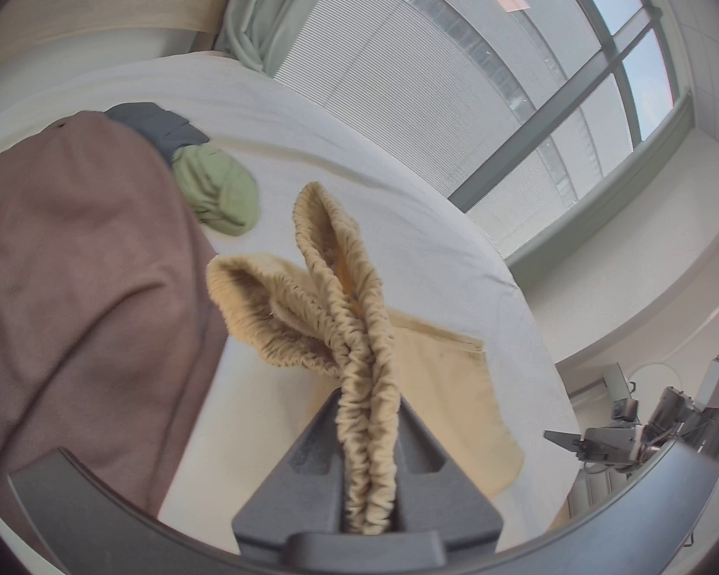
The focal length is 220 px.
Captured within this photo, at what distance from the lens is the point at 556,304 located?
1470 mm

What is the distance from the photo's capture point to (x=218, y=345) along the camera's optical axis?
6.16 inches

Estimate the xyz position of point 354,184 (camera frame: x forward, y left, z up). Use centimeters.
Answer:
(47.5, 1.2, 23.5)

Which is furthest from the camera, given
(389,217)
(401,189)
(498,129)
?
(498,129)

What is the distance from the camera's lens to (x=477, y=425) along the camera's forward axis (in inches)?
11.41

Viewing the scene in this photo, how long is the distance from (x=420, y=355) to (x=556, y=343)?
1.92 m

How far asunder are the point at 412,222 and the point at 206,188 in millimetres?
480

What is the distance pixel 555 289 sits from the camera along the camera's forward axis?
149.5cm

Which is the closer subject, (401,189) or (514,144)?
(401,189)

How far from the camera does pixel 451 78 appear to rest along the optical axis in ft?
2.58

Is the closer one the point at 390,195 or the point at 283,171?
the point at 283,171

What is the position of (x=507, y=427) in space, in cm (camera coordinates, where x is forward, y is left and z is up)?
(32.8, -27.4, -26.6)

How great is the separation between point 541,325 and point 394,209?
184.3 cm

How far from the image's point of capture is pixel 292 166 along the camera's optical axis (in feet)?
1.19

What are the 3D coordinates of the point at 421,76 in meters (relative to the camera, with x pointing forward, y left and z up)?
(0.790, -0.305, 1.027)

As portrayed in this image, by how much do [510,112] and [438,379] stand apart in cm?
149.5

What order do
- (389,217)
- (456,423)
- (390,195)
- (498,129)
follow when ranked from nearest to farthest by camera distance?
1. (456,423)
2. (389,217)
3. (390,195)
4. (498,129)

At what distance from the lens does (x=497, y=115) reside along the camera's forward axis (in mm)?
921

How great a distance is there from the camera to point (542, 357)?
0.70 metres

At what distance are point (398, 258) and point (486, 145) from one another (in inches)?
49.17

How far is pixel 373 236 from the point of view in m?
0.40

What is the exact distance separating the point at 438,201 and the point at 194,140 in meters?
0.98

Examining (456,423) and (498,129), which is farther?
(498,129)
